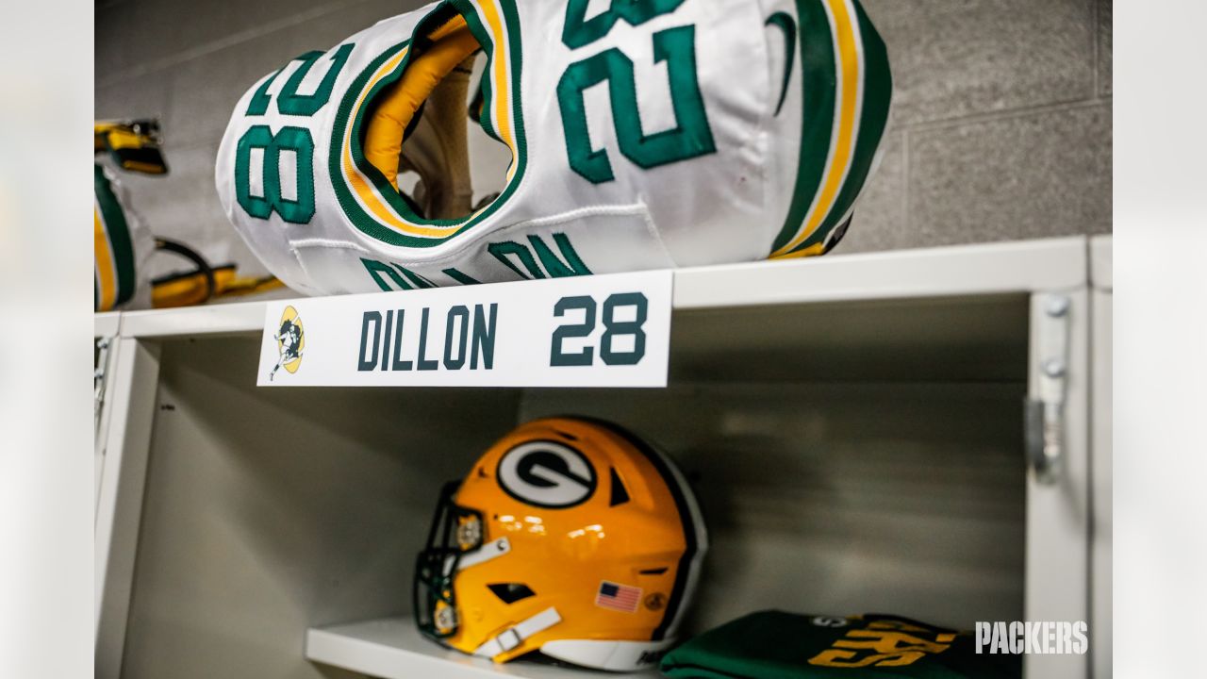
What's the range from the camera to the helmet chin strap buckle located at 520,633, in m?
1.27
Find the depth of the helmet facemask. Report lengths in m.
1.35
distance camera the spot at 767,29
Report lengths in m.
0.90
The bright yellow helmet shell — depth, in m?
1.27
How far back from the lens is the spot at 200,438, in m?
1.31
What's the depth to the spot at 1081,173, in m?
1.35
